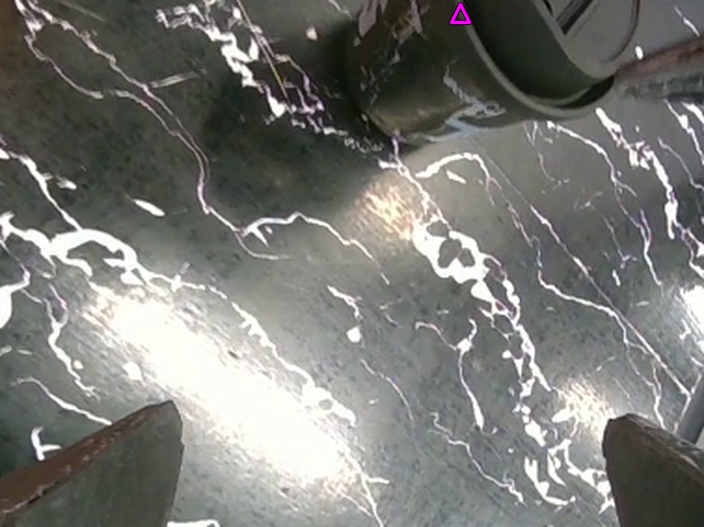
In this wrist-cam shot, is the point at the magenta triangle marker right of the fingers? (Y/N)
Y
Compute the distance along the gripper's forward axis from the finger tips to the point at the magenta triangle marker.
approx. 5.2 in
